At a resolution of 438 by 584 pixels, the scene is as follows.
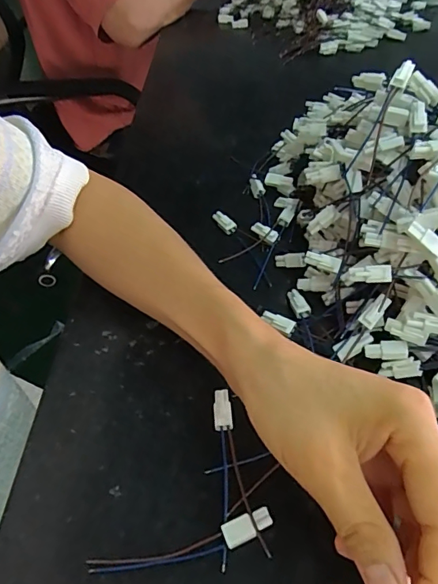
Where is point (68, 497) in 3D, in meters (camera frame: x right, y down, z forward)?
(-0.084, 0.115, 0.265)

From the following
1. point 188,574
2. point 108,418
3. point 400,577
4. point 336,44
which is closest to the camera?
point 400,577

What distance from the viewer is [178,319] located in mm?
270

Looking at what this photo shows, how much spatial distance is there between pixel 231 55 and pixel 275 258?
49.2cm

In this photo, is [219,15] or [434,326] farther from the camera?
[219,15]

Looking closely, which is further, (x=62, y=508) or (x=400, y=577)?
(x=62, y=508)

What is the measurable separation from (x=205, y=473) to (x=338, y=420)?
0.355ft

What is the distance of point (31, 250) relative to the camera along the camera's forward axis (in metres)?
0.34

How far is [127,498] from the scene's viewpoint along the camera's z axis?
10.31 inches

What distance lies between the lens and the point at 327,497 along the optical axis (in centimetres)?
18.5

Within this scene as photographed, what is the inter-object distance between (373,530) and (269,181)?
1.007ft

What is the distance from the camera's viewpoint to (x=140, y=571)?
23.8 centimetres

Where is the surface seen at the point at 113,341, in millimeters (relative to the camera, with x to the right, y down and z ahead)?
(-76, 35, 332)

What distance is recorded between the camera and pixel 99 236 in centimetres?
32.3

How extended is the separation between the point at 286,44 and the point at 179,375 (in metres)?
0.56

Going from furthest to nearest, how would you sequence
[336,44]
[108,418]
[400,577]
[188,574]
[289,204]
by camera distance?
1. [336,44]
2. [289,204]
3. [108,418]
4. [188,574]
5. [400,577]

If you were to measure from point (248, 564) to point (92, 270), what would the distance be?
8.56 inches

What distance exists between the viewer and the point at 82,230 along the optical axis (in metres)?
0.33

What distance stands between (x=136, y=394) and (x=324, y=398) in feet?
0.49

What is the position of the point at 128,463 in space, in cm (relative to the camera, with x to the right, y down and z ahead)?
(-5.3, 10.0, 27.4)

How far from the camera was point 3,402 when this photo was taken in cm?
30.7

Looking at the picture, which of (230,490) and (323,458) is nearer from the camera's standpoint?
(323,458)

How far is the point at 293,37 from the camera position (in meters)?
0.67
